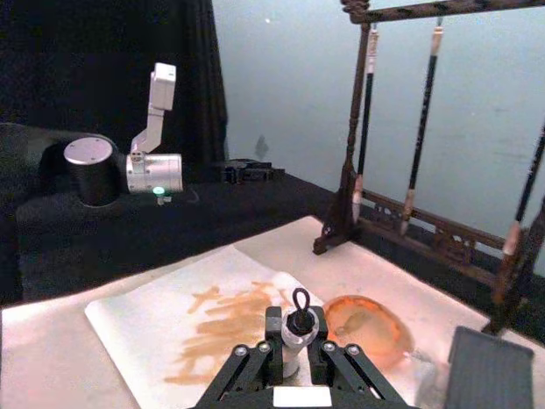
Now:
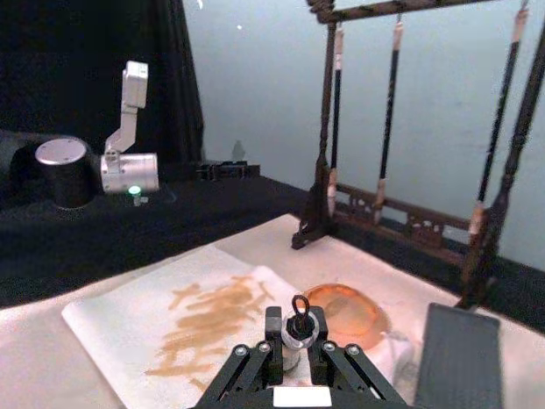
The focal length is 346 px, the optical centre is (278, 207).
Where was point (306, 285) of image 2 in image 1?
[327, 295]
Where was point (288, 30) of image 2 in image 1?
[318, 27]
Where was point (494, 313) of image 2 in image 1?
[527, 339]
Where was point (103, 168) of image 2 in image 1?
[129, 168]
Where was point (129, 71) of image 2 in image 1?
[157, 74]
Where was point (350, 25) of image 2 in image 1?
[386, 26]
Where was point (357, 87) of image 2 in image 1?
[388, 89]
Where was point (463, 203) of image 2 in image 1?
[497, 219]
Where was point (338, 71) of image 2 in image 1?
[370, 75]
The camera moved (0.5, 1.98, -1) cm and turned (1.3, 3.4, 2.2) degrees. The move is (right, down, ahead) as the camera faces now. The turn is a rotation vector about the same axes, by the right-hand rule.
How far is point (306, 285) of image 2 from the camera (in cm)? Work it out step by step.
Same point in image 1: (327, 295)
Lens distortion: small
With the camera's turn undone = (327, 295) rotated by (-1.3, -3.4, -2.2) degrees = (310, 301)
Shift in y = 301 - 285 = 16 px
Pixels from centre = 301 - 207 = 94 px
Depth = (focal length * move down - pixels from centre * move ahead) / shift = (346 * 1.98 - 94 * (-1)) / 16 = (685.08 - (-94)) / 16 = 779.08 / 16 = 48.7 cm
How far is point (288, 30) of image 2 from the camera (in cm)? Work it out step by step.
Same point in image 1: (318, 27)
Lens distortion: small
With the camera's turn undone = (318, 27) rotated by (-1.3, -3.4, -2.2) degrees = (290, 37)
Shift in y = 37 - 30 = 7 px, too small to triangulate
Depth by eye: about 75.3 cm
